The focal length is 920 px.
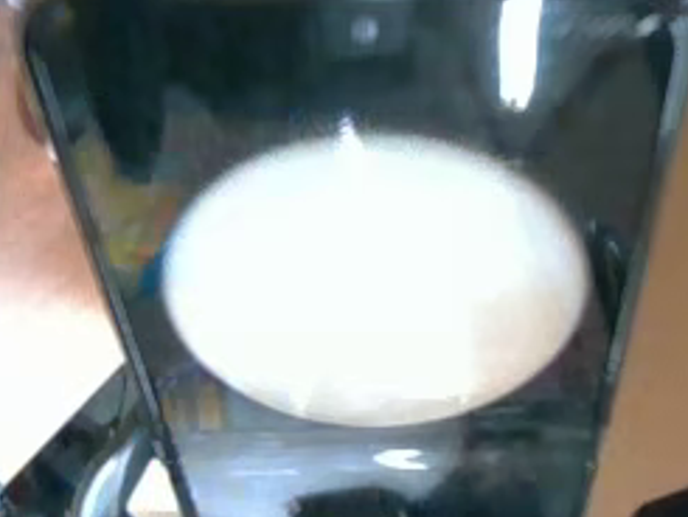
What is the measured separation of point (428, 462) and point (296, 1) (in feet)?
0.273

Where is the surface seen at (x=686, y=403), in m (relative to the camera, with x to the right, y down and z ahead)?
(0.310, 0.131, 0.793)

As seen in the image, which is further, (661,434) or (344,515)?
(661,434)

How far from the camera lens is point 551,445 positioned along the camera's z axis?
0.472ft

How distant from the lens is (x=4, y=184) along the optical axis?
46.9 cm

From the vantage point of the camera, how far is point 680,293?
756 millimetres

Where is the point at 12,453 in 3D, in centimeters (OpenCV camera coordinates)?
(-22.8, 13.6, 67.4)

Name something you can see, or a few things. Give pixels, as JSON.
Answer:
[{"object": "phone", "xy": [374, 282]}]

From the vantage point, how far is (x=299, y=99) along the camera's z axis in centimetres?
9.9

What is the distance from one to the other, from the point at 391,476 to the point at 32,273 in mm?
443

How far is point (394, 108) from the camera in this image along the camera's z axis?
99 millimetres

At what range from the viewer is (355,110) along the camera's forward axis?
0.100 meters

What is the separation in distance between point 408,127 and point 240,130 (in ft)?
0.060

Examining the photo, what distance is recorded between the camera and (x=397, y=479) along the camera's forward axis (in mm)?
151

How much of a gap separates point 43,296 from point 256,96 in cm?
52.0

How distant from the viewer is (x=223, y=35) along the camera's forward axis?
3.70 inches

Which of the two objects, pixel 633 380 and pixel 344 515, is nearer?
pixel 344 515
